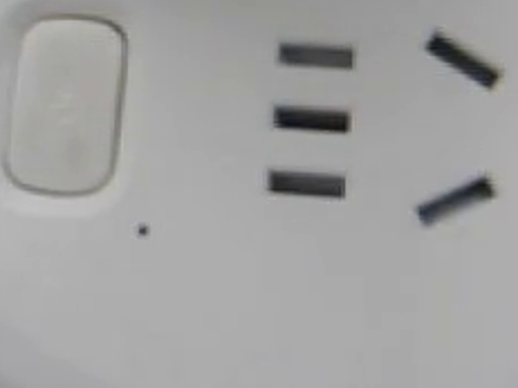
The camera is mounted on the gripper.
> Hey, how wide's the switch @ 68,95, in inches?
I'd say 0.4 in.
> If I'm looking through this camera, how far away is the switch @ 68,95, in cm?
I'd estimate 10.9 cm.
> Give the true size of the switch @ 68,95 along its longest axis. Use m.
0.018 m.
